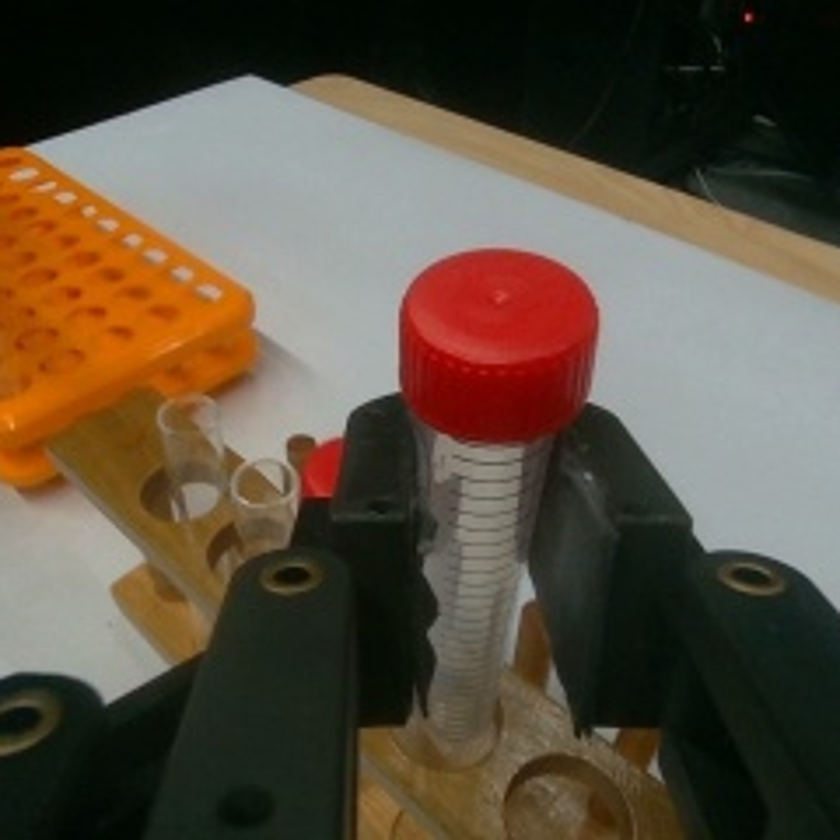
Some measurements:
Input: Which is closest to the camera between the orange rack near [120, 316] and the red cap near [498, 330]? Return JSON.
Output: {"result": "red cap"}
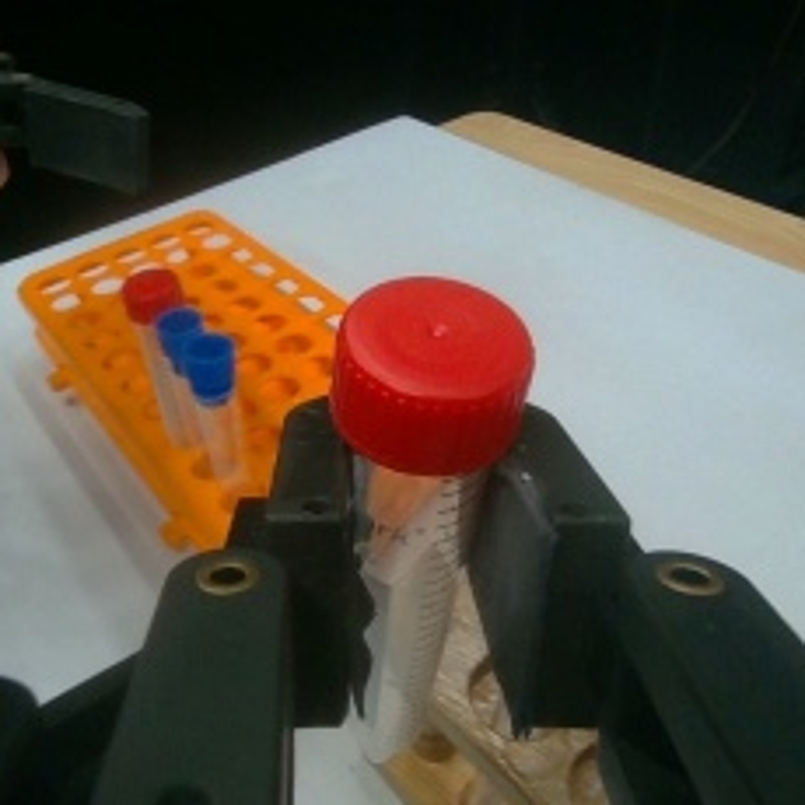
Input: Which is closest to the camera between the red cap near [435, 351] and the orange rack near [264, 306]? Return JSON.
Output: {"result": "red cap"}
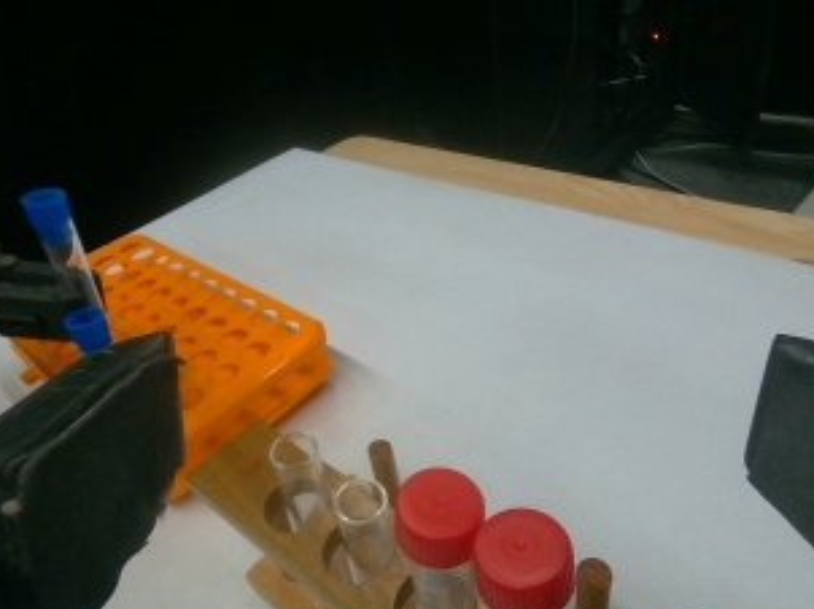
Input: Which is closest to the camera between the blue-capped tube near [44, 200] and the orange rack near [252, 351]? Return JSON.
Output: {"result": "blue-capped tube"}
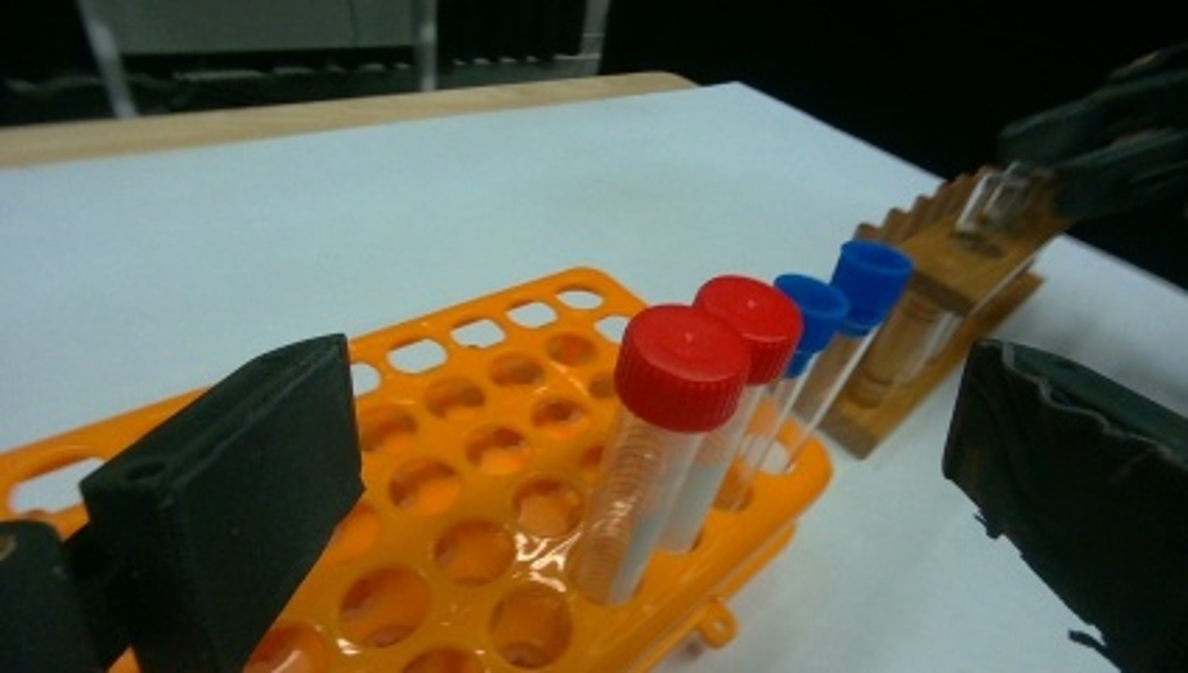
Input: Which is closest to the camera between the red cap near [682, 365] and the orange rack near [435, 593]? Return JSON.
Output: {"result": "red cap"}
